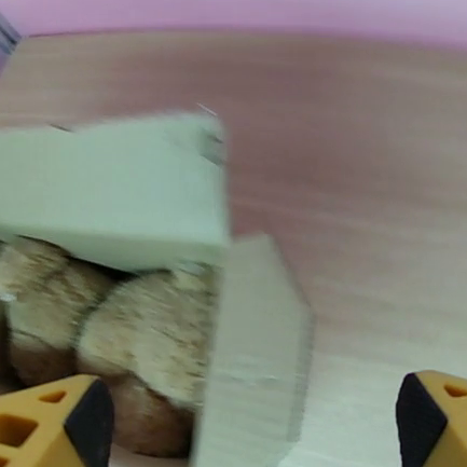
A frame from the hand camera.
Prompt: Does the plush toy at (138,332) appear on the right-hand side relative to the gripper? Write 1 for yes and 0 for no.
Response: 0

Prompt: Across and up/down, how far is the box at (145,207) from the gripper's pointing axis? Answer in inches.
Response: The alignment correction needed for the box at (145,207) in the gripper's own frame is 2.3 inches left and 1.8 inches down.

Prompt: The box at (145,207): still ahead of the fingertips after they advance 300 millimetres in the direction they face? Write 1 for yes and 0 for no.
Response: 0

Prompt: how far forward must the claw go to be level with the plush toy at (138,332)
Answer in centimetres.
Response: The plush toy at (138,332) is 13.9 centimetres ahead.

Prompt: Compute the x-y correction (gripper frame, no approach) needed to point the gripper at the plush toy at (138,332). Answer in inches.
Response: To center the plush toy at (138,332) on the tool axis, the gripper moves 2.8 inches left and 5.0 inches down.

